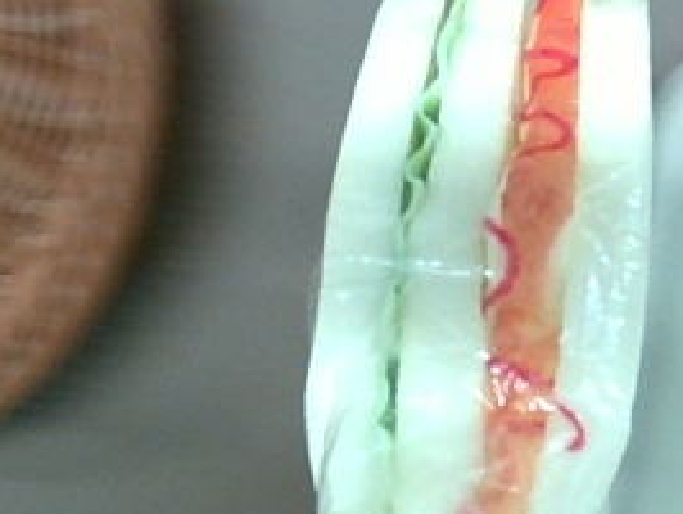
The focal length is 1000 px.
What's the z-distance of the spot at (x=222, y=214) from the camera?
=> Around 13.8 inches
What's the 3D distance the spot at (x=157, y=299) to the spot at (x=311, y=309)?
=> Around 2.2 inches
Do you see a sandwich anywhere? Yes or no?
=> Yes
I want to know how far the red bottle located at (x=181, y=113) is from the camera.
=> I don't see any red bottle in this image.
